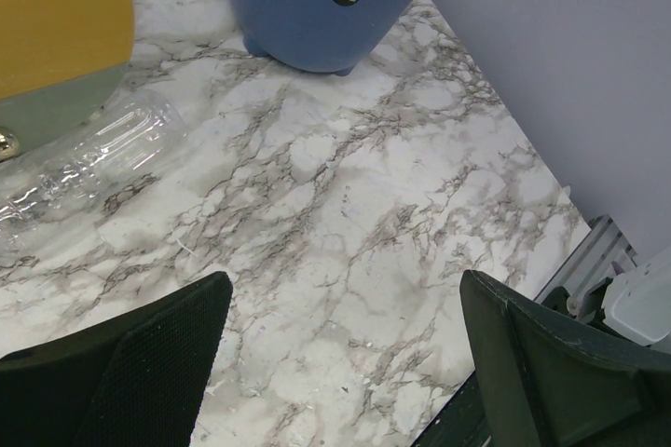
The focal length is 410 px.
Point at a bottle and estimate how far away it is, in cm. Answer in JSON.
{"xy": [54, 182], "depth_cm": 35.9}
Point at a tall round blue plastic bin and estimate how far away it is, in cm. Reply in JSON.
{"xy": [318, 34], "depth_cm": 43.8}
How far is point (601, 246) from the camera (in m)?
0.69
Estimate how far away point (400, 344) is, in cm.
46.2
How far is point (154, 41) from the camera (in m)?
0.45
